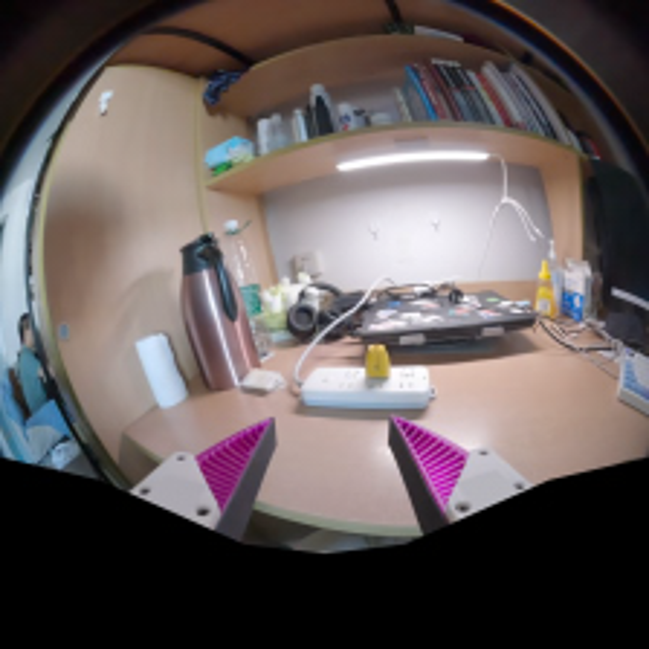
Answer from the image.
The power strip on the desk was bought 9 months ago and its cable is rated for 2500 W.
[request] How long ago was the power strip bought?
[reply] The power strip was bought 9 months ago.
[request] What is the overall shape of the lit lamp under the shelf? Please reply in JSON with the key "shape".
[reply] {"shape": "long thin bar"}
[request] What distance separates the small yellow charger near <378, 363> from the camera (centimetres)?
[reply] 33.9cm.
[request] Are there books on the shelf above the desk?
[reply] Yes, there is a row of books on the shelf.
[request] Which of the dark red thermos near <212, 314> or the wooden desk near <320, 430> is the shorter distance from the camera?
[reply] The wooden desk.
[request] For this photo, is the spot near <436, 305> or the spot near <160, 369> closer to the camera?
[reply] The spot near <160, 369>.
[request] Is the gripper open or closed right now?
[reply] It is open.
